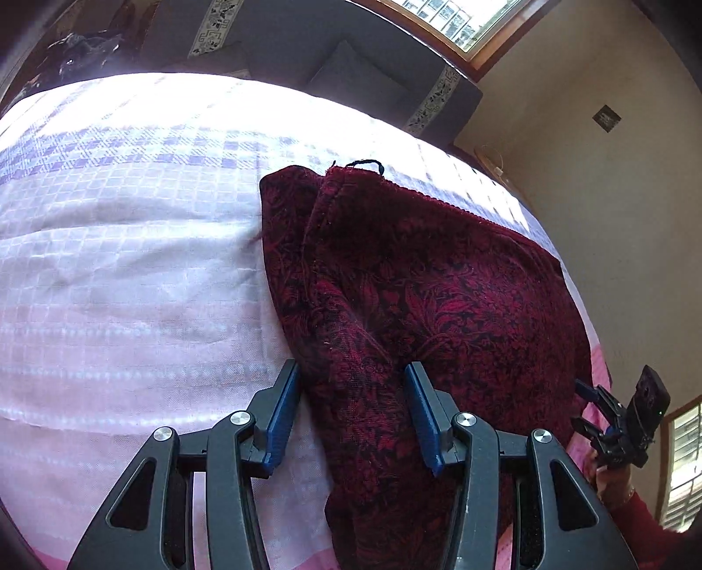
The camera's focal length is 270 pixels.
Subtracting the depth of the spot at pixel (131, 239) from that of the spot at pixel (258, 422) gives -3.4 cm.
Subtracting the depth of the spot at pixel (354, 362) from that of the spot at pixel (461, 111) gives 96.2 cm.
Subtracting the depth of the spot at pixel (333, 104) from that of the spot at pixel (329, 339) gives -20.5 cm.
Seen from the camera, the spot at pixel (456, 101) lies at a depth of 100.8 cm.
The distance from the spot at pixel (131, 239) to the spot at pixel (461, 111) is 149.2 cm.
